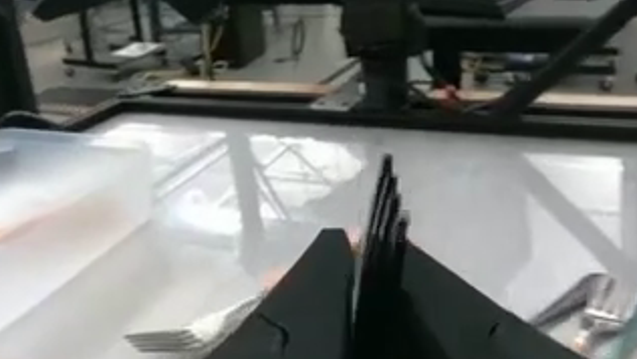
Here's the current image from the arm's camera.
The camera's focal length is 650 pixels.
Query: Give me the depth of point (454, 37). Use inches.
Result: about 40.6 in
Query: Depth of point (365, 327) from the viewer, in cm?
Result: about 9.3 cm
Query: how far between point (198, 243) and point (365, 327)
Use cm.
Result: about 44.1 cm
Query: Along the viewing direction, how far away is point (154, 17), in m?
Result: about 5.034 m
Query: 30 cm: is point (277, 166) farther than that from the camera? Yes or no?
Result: yes
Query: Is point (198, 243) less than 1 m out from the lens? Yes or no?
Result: yes
